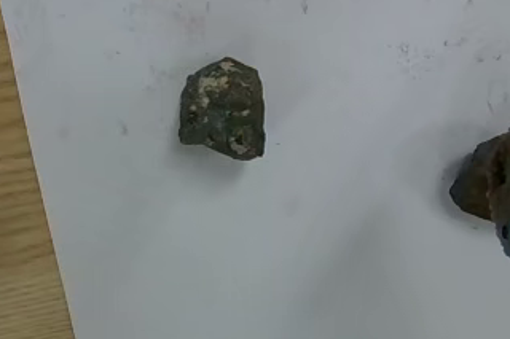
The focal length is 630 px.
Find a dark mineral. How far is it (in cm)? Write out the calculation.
Location: (220, 101)
Endpoints: (221, 152), (226, 58)
Span in pixels = √((226 - 221)² + (152 - 58)²) = 94 px
Actual span ≈ 2.4 cm
Depth = focal length × actual span / span in pixels = 630 × 2.4 / 94 = 16.1 cm
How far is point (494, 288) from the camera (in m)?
0.178
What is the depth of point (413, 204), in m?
0.175
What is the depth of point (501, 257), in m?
0.177
